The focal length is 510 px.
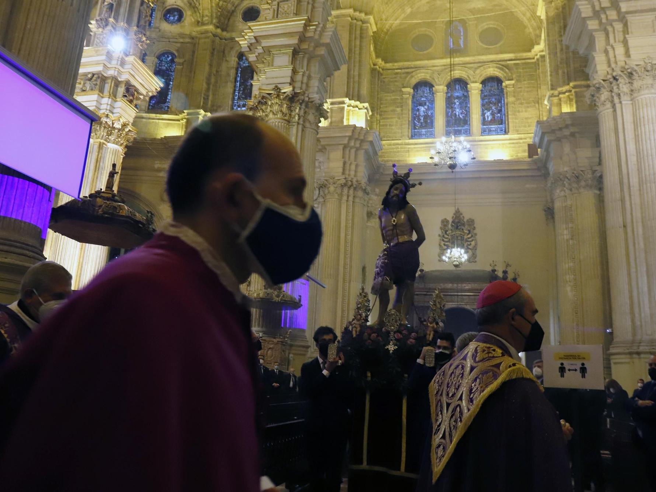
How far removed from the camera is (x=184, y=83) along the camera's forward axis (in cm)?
2205

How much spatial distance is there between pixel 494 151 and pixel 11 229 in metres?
19.3

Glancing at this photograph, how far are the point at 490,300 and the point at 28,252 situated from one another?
3906 millimetres

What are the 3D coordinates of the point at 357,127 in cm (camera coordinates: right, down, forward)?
(104, -422, 1822)

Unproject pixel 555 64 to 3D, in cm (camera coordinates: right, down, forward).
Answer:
(798, -636, 1781)

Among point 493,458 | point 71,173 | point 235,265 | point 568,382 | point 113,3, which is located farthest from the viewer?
point 113,3

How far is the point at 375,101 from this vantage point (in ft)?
73.5

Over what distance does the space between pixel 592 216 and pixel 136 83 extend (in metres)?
15.1

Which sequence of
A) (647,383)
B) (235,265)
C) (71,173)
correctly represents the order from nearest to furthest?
(235,265) < (71,173) < (647,383)

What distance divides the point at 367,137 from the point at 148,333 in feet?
60.0

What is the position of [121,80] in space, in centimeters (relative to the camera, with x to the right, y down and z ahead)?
(-652, -523, 1635)

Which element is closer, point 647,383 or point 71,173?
point 71,173

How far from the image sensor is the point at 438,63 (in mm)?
22413

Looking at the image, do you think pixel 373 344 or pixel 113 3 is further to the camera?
pixel 113 3

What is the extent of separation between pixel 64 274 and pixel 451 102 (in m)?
21.3

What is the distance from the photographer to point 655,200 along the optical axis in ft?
35.2

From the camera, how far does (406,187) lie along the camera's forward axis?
6.71m

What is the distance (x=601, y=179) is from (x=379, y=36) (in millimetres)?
11985

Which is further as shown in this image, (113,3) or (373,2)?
(373,2)

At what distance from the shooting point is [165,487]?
692 mm

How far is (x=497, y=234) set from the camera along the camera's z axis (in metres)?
19.8

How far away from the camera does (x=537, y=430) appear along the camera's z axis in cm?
214

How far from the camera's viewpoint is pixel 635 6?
11.7 meters
